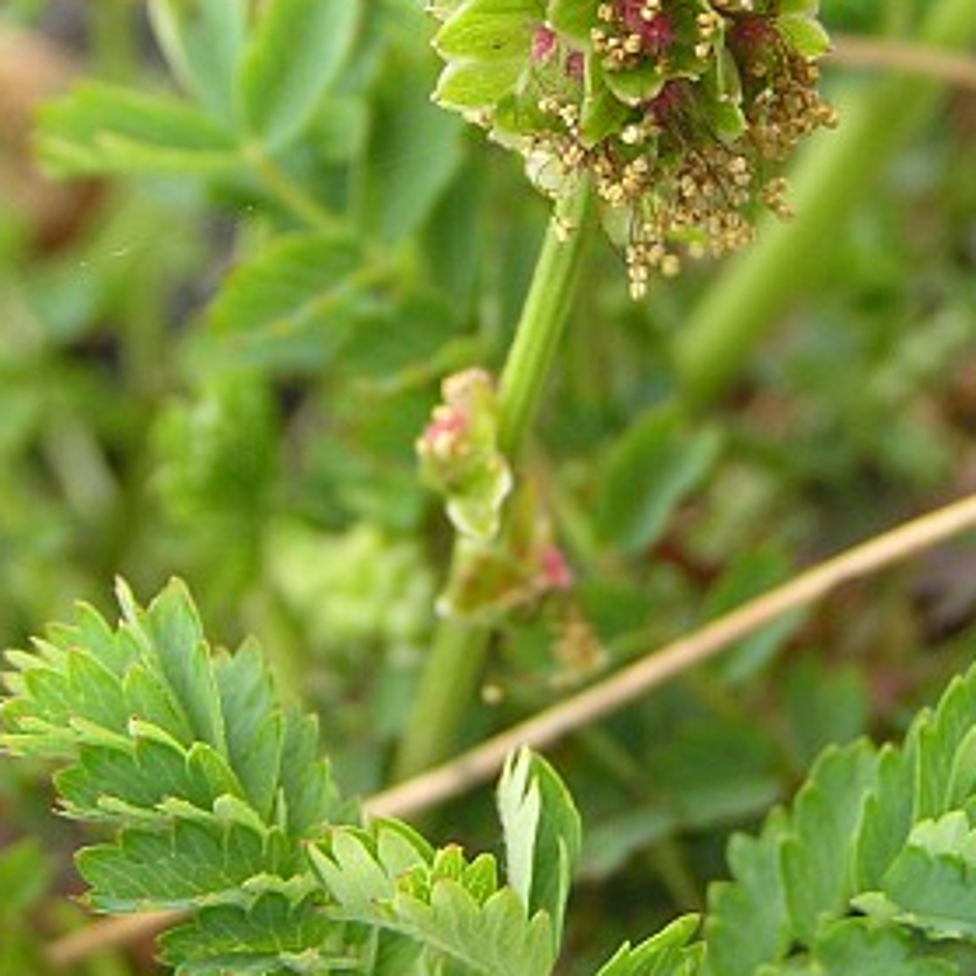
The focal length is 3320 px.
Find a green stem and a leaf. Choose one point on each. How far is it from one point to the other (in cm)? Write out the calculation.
Green stem: at (515, 425), depth: about 10.2 cm
Leaf: at (183, 865), depth: about 9.2 cm
Difference across the image: about 1.5 cm
Depth difference = 10.2 - 9.2 = 1.0 cm
Straight-line distance = sqrt(difference across the image^2 + depth difference^2) = sqrt(1.5^2 + 1.0^2) = 1.8 cm
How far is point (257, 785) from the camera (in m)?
0.094
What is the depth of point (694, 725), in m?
0.115
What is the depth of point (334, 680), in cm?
12.5
